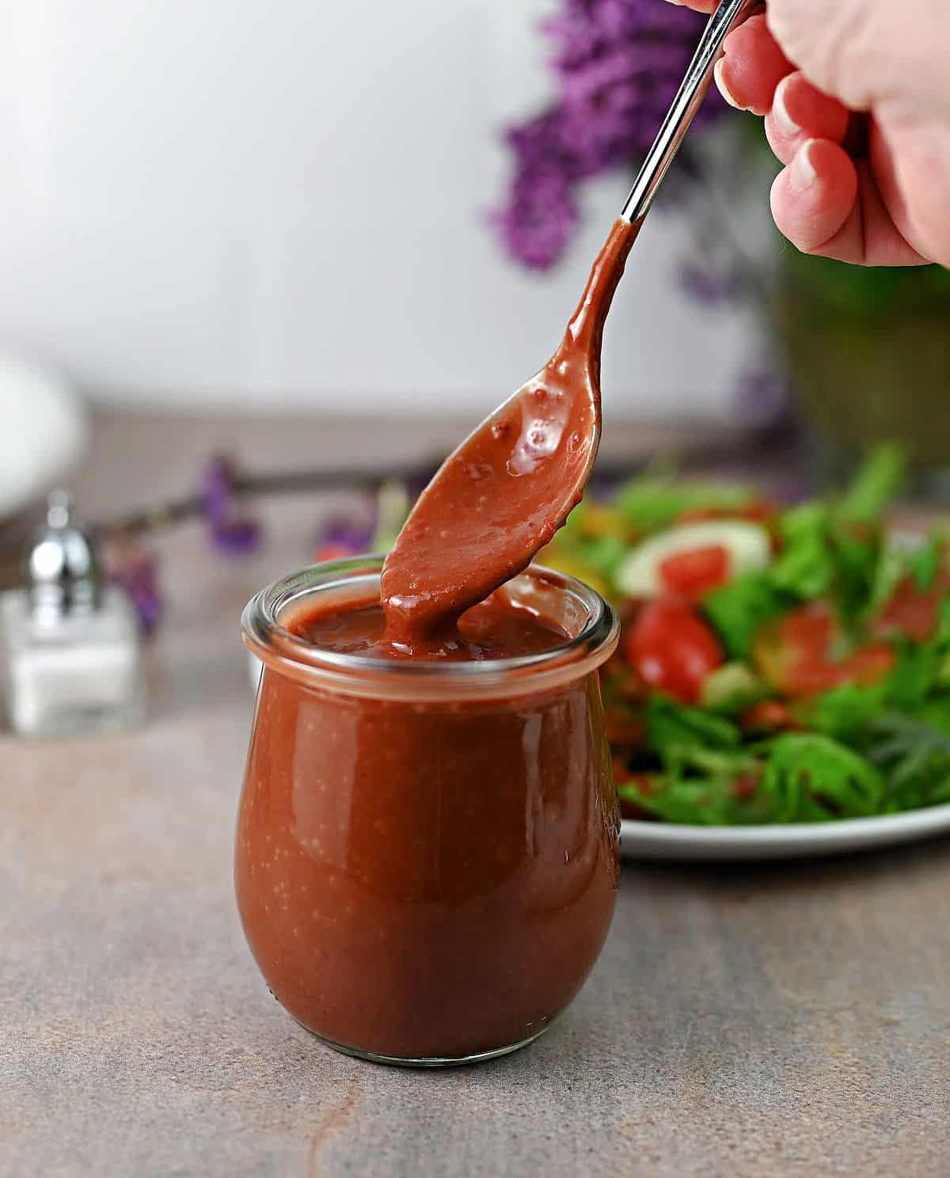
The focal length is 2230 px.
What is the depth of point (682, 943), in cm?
45.4
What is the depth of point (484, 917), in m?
0.39
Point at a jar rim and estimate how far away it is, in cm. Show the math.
Pixel: (421, 670)
Endpoints: (244, 632), (615, 646)
Apparent size = sqrt((615 - 244)**2 + (646 - 632)**2) = 371 px
Actual size ~ 6.5 cm
Distance from the camera = focal length * actual size / apparent size = 2230 * 6.5 / 371 = 39.1 cm
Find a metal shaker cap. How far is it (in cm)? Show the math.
Pixel: (62, 564)
Endpoints: (60, 490), (62, 615)
Apparent size = sqrt((62 - 60)**2 + (615 - 490)**2) = 125 px
Actual size ~ 3.3 cm
Distance from the camera = focal length * actual size / apparent size = 2230 * 3.3 / 125 = 58.9 cm
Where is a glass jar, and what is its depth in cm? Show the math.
Pixel: (426, 826)
Endpoints: (380, 561), (422, 1062)
Apparent size = sqrt((422 - 380)**2 + (1062 - 561)**2) = 503 px
Actual size ~ 8.8 cm
Distance from the camera = focal length * actual size / apparent size = 2230 * 8.8 / 503 = 39.0 cm
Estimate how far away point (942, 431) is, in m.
0.73
